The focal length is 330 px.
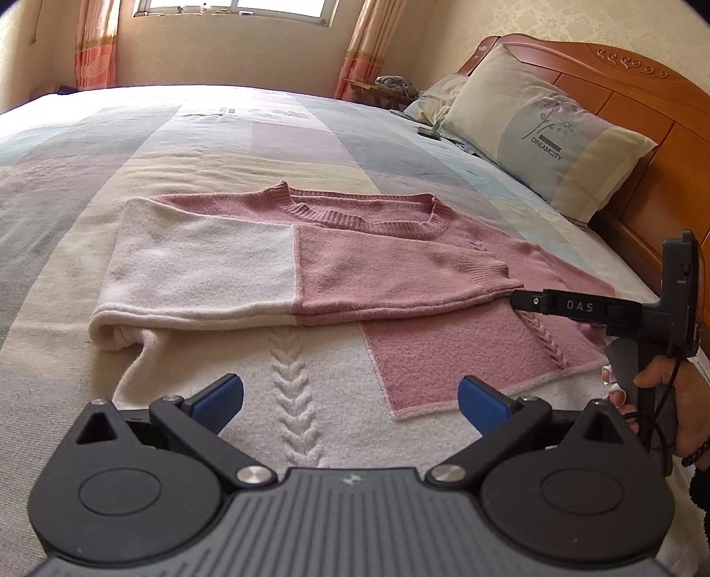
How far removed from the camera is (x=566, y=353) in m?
0.257

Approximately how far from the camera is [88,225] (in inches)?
8.93

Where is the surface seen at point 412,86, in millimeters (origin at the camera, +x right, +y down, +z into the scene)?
(340, -1194, 1548)

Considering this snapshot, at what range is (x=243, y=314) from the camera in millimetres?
189

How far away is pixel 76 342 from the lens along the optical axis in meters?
0.147

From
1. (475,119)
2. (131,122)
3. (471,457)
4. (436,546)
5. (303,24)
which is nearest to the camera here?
(436,546)

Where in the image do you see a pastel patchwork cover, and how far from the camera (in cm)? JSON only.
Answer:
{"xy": [221, 147], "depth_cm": 42.5}

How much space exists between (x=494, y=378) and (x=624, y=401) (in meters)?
0.116

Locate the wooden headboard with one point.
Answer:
[656, 102]

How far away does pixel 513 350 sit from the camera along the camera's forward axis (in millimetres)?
242

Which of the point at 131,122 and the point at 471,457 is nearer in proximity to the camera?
the point at 471,457

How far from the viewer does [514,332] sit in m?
0.258

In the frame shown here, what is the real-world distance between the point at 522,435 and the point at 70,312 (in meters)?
0.246

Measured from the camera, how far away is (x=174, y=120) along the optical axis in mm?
509

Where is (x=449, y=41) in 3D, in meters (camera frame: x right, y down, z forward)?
(0.634, -1.665, 1.582)

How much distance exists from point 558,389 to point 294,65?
2.423 m

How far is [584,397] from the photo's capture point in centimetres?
22.1

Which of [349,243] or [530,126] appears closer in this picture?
[349,243]

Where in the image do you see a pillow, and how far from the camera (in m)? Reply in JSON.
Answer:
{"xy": [546, 137], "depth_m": 0.695}

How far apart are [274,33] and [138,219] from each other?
228.3 cm
